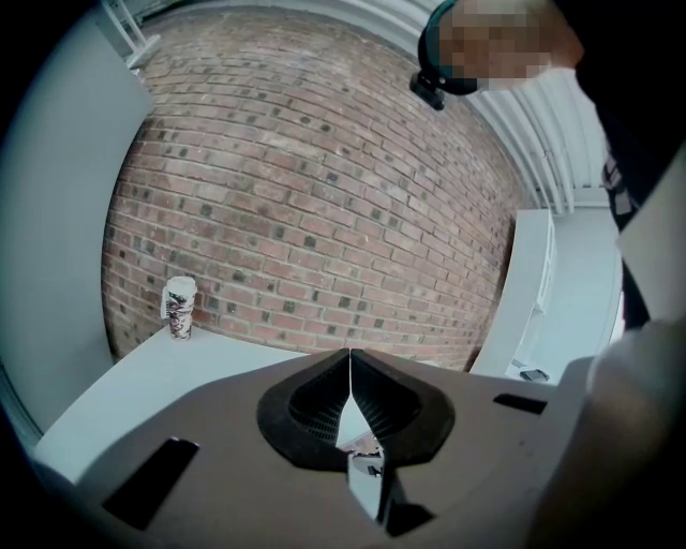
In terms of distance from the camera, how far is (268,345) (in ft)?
1.714

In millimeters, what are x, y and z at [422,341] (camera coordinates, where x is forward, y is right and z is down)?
(755, 393, 359)

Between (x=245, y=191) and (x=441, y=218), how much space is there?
0.785 m

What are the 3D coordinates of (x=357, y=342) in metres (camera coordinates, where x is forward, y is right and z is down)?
(0.632, 0.044, 0.289)

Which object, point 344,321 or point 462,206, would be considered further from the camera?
point 462,206

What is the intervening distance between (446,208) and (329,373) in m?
0.839

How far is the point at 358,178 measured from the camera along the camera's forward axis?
0.525 m

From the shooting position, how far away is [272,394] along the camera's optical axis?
0.182 ft

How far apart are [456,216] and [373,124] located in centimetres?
56.6

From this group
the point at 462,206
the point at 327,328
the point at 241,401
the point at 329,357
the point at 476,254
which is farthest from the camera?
the point at 476,254

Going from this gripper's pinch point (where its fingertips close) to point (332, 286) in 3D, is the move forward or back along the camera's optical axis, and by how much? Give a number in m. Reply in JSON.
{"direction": "forward", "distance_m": 0.453}

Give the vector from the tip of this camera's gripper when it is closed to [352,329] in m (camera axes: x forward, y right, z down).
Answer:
(0.505, 0.013, 0.173)

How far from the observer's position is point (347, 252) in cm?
55.9

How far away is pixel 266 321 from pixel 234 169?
0.511 metres

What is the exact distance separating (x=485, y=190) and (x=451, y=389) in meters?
1.203

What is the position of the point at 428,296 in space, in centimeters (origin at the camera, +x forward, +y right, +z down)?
(71.1, 38.3, 11.4)

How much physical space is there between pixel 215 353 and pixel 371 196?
725 millimetres

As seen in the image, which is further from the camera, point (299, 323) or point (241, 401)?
point (299, 323)

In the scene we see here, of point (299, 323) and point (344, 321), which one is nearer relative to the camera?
point (299, 323)

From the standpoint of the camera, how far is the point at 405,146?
557mm

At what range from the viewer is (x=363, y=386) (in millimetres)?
89

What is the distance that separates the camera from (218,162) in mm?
376

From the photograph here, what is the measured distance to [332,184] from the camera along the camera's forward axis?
0.504 m

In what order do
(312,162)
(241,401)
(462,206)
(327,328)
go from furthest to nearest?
(462,206) > (327,328) > (312,162) > (241,401)

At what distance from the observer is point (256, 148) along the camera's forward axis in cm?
40.7

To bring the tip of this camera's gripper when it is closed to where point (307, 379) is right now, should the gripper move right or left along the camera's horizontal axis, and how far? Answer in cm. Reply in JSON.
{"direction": "left", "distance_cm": 2.7}

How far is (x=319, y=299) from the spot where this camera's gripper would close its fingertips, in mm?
460
